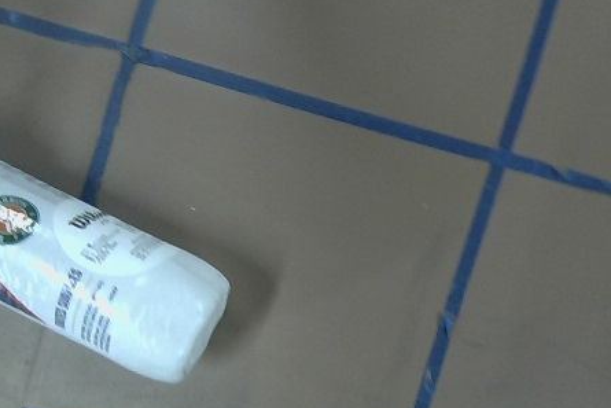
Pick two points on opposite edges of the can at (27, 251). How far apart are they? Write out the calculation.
Real span ≈ 6.9 cm
Edge pixels: (2, 302), (58, 190)
Span in the image = √((58 − 2)² + (302 − 190)²) = 125 px
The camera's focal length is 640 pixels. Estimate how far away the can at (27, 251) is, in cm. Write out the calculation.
Distance from the camera = focal length × real span / span in the image = 640 × 6.9 / 125 = 35.3 cm
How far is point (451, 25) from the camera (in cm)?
39.7
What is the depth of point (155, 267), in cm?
34.5
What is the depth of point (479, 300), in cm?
40.5
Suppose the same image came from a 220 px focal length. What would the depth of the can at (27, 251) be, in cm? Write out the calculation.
Distance from the camera = focal length × real span / span in the image = 220 × 6.9 / 125 = 12.1 cm
